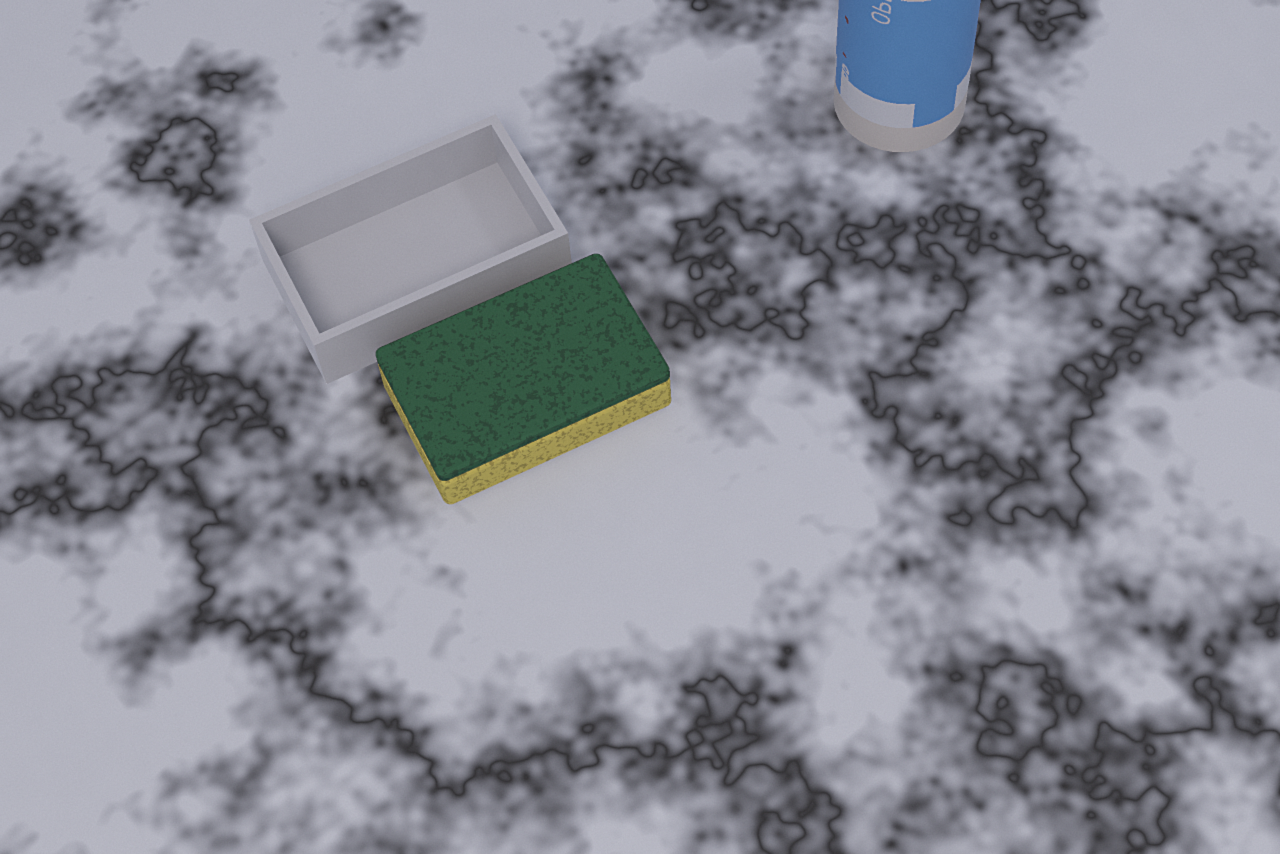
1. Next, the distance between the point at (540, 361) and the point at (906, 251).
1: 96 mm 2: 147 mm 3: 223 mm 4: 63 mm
2
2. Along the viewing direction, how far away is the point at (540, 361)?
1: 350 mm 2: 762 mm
2
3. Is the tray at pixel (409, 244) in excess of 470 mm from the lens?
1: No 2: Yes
2
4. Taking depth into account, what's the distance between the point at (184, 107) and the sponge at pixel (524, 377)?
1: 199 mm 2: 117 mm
1
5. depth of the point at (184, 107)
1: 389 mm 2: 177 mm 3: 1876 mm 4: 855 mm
4
